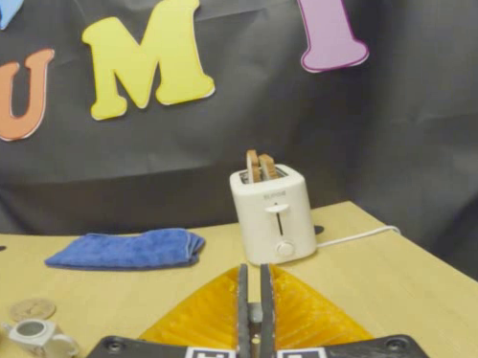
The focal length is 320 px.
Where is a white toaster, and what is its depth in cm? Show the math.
Position in the image: (273, 200)
Endpoints: (239, 221), (310, 206)
Apparent span = √((310 - 239)² + (221 - 206)²) = 73 px
Real span ≈ 12.4 cm
Depth = focal length × real span / apparent span = 320 × 12.4 / 73 = 54.4 cm
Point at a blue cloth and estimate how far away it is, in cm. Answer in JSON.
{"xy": [166, 248], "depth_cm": 63.8}
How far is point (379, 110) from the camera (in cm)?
72.1
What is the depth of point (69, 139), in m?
0.835
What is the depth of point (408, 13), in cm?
64.7
